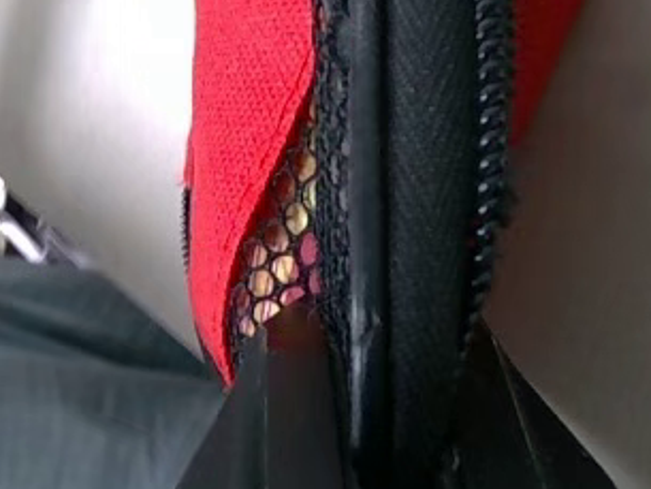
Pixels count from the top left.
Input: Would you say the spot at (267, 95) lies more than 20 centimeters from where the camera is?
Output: nope
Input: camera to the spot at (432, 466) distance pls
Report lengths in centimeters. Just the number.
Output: 7.0
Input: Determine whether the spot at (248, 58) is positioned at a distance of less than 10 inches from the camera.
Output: yep
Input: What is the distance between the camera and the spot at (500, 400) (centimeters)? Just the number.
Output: 7.3
